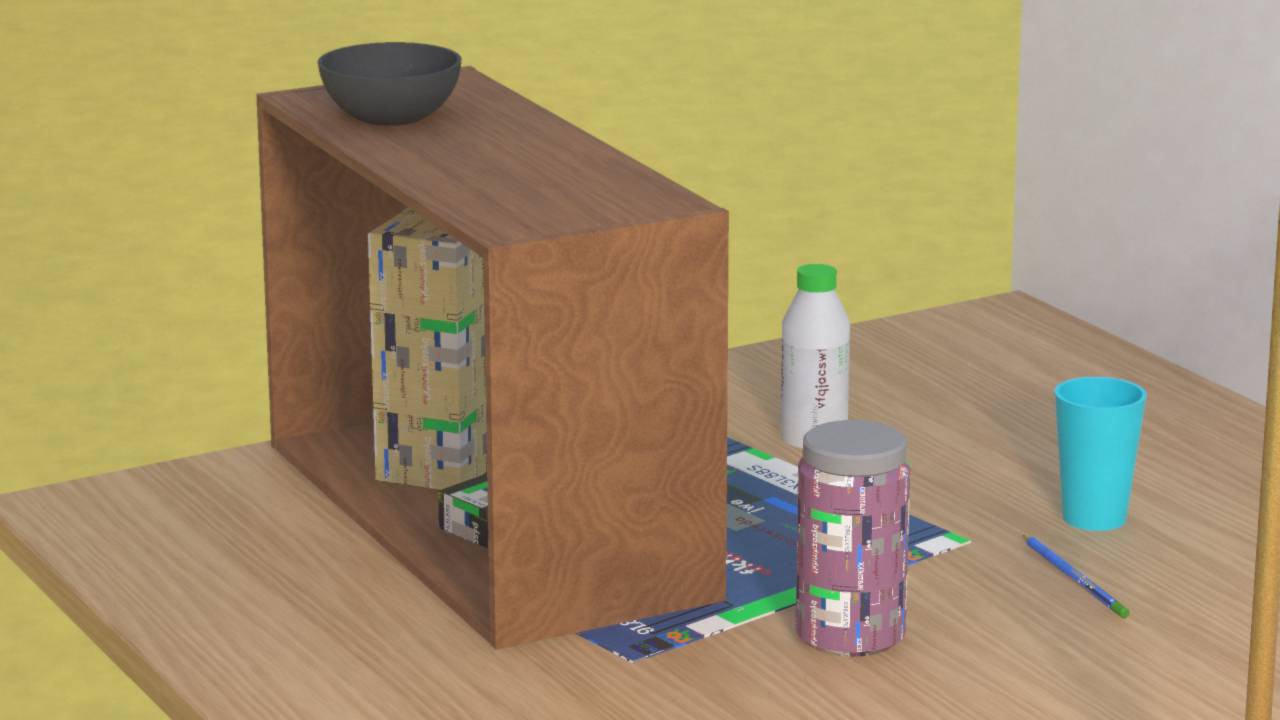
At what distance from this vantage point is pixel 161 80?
6.08 metres

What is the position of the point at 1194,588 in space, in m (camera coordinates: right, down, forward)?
(0.381, 0.157, 2.299)

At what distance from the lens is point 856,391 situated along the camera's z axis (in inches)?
104.79

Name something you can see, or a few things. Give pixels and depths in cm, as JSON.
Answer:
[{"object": "bottle", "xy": [814, 355], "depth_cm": 251.9}, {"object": "pen", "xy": [1077, 577], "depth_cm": 230.2}]

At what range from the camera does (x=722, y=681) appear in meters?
2.16

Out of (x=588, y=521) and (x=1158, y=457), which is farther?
(x=1158, y=457)

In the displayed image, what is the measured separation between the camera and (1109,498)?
7.821 feet

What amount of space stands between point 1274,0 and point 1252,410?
1.062 feet

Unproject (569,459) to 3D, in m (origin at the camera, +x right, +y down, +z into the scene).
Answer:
(-0.046, 0.065, 2.184)

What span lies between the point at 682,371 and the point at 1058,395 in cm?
32.1

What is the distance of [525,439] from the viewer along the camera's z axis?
85.18 inches

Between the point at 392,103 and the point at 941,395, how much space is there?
0.56 meters

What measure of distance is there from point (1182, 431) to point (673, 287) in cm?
57.1

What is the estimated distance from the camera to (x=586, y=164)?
7.488 feet

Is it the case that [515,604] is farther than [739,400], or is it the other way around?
[739,400]

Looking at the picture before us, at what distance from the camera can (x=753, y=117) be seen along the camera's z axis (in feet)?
19.17

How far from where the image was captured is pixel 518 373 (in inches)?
84.49
